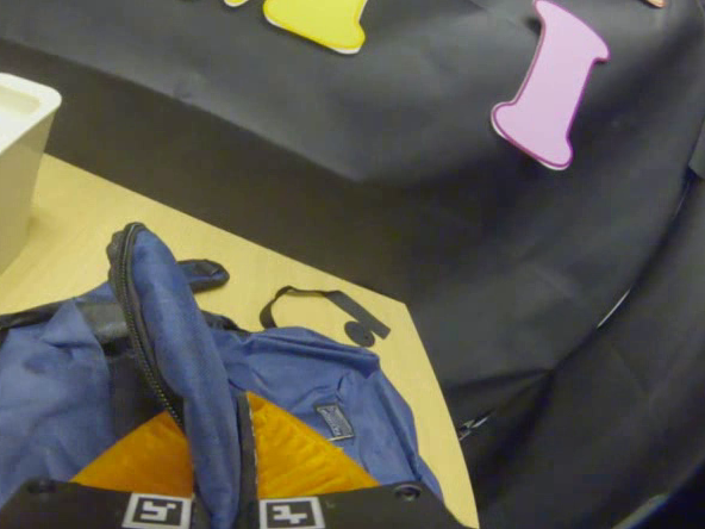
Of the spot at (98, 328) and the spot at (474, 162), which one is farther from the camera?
spot at (474, 162)
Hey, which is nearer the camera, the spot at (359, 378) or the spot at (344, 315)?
spot at (359, 378)
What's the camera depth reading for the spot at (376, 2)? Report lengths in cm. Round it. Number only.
44
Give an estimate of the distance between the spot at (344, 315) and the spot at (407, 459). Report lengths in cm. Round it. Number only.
28
